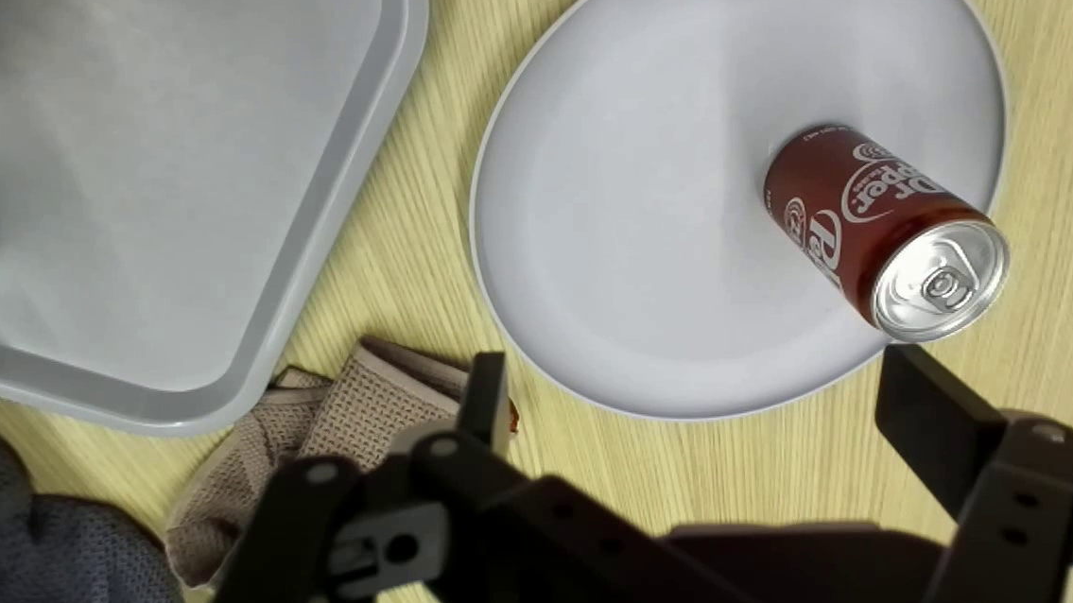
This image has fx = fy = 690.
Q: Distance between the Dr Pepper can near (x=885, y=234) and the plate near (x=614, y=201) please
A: 0.129 m
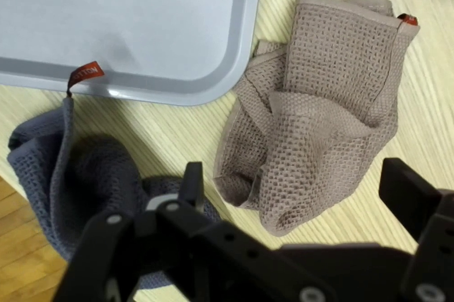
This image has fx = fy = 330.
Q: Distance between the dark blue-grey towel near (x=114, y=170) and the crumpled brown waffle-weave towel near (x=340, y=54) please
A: 0.213 m
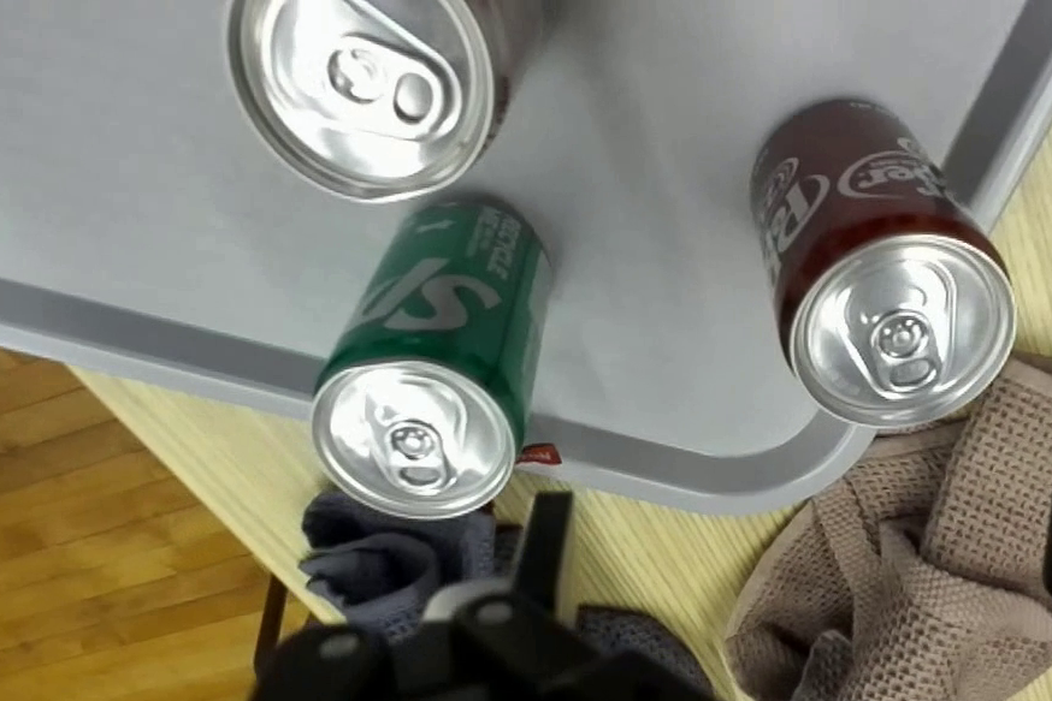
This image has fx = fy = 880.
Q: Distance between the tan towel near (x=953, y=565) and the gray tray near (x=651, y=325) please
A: 0.146 m
